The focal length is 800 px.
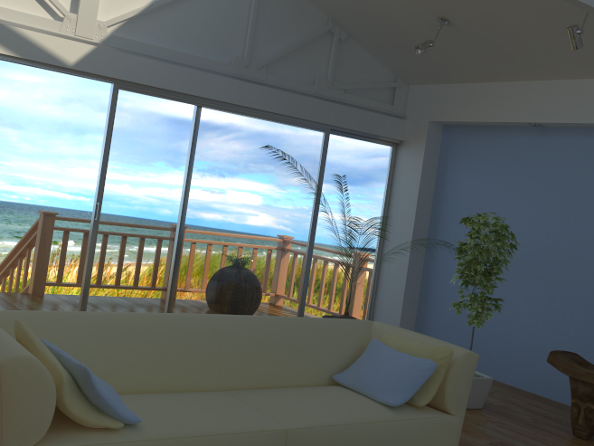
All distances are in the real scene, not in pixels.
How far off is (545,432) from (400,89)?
3.69 metres

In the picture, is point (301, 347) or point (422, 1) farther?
point (422, 1)

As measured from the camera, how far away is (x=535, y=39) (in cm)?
589

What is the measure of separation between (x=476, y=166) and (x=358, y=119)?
3.84ft

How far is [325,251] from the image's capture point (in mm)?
7518

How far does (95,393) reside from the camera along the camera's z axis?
3.06m

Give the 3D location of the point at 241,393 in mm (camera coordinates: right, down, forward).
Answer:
(-263, 826, 3949)

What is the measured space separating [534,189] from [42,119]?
322 inches

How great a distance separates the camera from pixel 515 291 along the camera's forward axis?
6.72 m

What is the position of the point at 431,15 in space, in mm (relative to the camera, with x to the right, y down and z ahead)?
(1074, -1654, 6288)

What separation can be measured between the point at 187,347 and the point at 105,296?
254 cm

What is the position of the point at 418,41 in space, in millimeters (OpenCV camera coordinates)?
(1044, -1568, 6810)

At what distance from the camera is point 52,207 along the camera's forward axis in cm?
1244

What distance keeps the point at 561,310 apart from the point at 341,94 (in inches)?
108

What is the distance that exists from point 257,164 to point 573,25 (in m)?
2.93

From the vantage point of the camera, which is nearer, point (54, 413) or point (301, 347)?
point (54, 413)

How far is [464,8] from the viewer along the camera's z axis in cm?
595

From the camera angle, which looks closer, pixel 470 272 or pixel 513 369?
pixel 470 272

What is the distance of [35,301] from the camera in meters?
7.71

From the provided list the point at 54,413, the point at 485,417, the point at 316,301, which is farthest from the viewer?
the point at 316,301

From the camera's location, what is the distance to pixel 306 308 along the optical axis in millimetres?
7469

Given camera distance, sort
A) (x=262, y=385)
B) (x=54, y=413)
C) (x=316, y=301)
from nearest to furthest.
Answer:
(x=54, y=413) < (x=262, y=385) < (x=316, y=301)

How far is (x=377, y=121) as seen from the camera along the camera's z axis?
7.54 m
